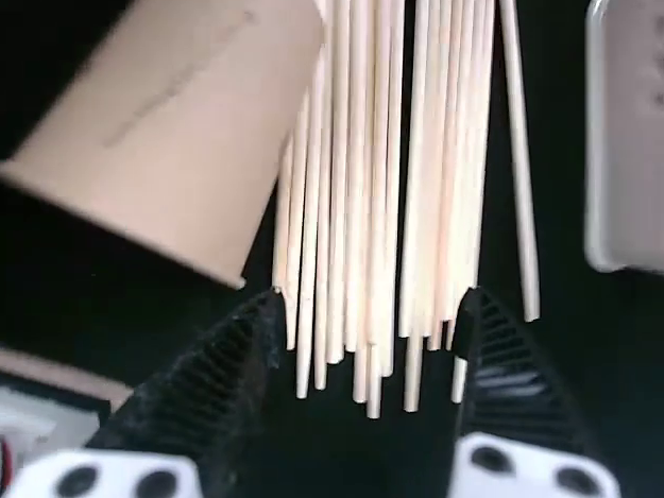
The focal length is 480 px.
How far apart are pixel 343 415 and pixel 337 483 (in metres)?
0.032

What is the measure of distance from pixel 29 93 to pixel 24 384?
0.101m

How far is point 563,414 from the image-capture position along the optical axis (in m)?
0.086

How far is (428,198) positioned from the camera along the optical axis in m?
0.220

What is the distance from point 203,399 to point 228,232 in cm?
5.7

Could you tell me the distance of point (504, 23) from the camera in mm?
222

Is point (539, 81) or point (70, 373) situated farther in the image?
point (539, 81)

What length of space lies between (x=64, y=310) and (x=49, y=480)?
114 mm

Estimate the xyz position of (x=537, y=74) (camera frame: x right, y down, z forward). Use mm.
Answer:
(99, -84, 235)

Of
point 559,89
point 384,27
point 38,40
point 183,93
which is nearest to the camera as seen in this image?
point 183,93

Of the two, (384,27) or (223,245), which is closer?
(223,245)

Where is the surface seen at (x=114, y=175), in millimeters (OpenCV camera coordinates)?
(-53, -18, 117)

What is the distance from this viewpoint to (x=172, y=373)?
10.0 centimetres

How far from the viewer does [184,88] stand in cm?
12.4

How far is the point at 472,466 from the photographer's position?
2.99 inches

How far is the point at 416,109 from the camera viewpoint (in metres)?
0.211

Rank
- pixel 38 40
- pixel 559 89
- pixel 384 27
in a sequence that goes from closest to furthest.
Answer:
pixel 38 40 → pixel 384 27 → pixel 559 89

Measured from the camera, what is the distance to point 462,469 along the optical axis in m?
0.075

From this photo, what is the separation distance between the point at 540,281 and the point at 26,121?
0.238 meters

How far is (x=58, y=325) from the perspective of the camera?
17.3 cm

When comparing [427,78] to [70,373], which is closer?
[70,373]

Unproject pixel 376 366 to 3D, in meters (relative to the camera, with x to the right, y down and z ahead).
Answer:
(0.020, 0.054, 0.223)

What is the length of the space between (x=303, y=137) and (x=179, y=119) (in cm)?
7.8
